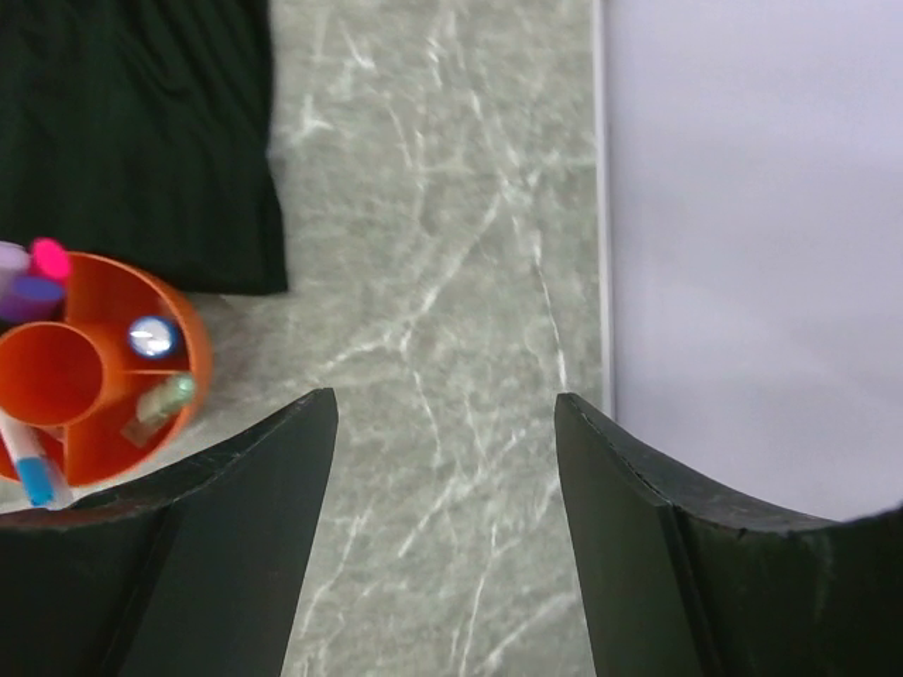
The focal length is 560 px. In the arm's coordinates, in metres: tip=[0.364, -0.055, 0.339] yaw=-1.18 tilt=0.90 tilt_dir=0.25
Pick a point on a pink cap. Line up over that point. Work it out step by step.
Pink cap: at (51, 264)
Spot straight below the gripper: (394, 362)
Gap right in the image ~ -0.204 m
Gap up in the image ~ 0.061 m
Image right, in the arm's axes = (cos(yaw), sin(yaw)) = (cos(-1.18), sin(-1.18)) = (0.381, -0.925)
Image up, in the arm's axes = (-sin(yaw), cos(yaw)) = (0.925, 0.381)
Move = gap right * image right + gap up * image up = -0.204 * (0.381, -0.925) + 0.061 * (0.925, 0.381) = (-0.021, 0.212) m
Goal = tip + move = (0.364, -0.055) + (-0.021, 0.212) = (0.343, 0.157) m
Distance to move = sqrt((-0.021)**2 + 0.212**2) = 0.213 m
Already lined up (within 0.02 m)? 0.213 >= 0.02, so no
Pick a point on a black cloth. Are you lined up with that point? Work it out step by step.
Black cloth: at (136, 102)
Spot straight below the gripper: (394, 362)
Gap right in the image ~ -0.193 m
Gap up in the image ~ 0.194 m
Image right, in the arm's axes = (cos(yaw), sin(yaw)) = (cos(-1.18), sin(-1.18)) = (0.381, -0.925)
Image up, in the arm's axes = (-sin(yaw), cos(yaw)) = (0.925, 0.381)
Move = gap right * image right + gap up * image up = -0.193 * (0.381, -0.925) + 0.194 * (0.925, 0.381) = (0.106, 0.252) m
Goal = tip + move = (0.364, -0.055) + (0.106, 0.252) = (0.470, 0.197) m
Distance to move = sqrt(0.106**2 + 0.252**2) = 0.273 m
Lined up (within 0.02 m)? 0.273 >= 0.02, so no
